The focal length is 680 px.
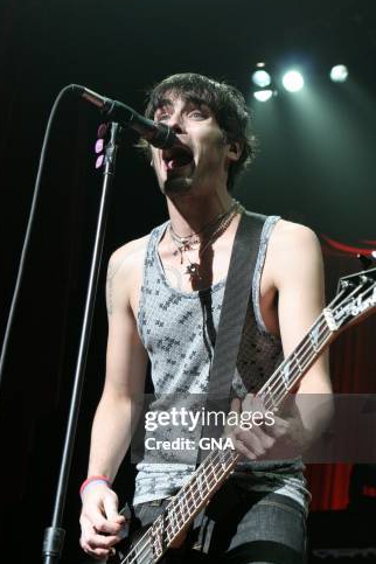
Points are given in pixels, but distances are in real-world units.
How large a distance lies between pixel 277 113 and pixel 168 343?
11.1 feet

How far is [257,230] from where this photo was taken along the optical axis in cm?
217

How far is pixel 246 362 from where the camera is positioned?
6.54 feet

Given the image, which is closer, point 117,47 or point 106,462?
point 106,462

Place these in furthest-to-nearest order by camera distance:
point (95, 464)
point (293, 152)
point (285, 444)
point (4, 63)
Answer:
point (293, 152), point (4, 63), point (95, 464), point (285, 444)

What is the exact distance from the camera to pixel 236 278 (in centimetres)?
206

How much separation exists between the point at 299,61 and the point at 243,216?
2887 millimetres

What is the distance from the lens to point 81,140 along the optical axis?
168 inches

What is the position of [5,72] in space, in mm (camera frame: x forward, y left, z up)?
(3878, 1032, 1179)

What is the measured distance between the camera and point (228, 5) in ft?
14.5

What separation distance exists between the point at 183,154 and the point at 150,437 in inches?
35.8

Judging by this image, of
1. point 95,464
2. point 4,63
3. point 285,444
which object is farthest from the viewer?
point 4,63

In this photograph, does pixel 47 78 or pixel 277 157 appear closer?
pixel 47 78

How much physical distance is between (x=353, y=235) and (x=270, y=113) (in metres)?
1.23

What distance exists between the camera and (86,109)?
4.26 metres

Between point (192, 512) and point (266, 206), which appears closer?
point (192, 512)

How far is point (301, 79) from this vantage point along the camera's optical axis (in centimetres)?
491

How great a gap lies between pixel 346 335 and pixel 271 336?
13.8 feet

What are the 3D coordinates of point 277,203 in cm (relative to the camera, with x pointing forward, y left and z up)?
(540, -71, 62)

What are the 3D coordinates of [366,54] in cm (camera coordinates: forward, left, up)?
(475, -123, 157)

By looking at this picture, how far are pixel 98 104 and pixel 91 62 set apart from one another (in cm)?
265

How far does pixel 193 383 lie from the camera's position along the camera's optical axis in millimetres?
2056

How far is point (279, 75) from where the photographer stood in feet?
16.0
